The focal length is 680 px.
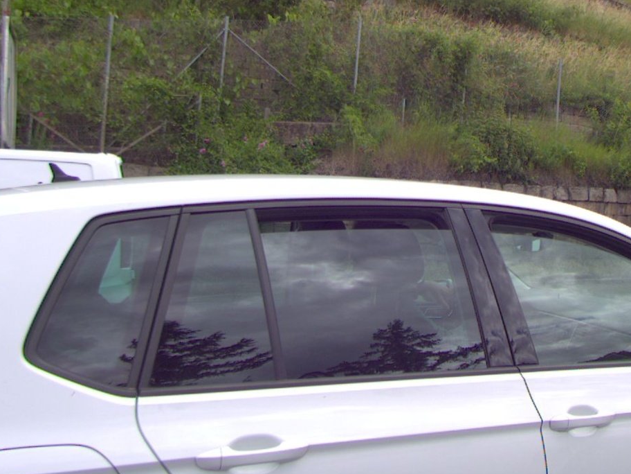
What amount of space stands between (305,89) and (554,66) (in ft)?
19.8

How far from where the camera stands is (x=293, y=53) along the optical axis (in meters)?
13.2

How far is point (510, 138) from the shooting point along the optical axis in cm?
1339

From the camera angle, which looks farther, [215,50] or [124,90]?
[215,50]

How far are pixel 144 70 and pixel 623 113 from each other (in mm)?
11584

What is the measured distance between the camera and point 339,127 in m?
12.4

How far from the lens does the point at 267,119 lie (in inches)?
486

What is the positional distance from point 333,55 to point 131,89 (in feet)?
12.7

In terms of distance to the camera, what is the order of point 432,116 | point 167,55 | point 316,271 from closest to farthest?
point 316,271
point 167,55
point 432,116

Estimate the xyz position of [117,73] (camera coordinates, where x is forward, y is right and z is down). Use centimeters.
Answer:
(1180, -328, -263)

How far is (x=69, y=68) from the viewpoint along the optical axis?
11246mm

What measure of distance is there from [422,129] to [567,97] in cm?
531

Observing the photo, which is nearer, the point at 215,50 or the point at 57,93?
the point at 57,93

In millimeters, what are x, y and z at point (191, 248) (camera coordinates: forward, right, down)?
(1644, -286, 25)

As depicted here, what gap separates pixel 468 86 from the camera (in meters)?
15.1

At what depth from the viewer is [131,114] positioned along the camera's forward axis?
11.7m

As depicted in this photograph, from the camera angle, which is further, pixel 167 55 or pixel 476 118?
pixel 476 118

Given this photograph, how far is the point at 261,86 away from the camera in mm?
13682

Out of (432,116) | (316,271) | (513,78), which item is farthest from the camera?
(513,78)

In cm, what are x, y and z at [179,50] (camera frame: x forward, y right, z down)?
(1371, -264, -352)

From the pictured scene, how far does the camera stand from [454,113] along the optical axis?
45.0ft

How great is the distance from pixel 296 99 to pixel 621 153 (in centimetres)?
725

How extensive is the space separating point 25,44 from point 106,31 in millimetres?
2483
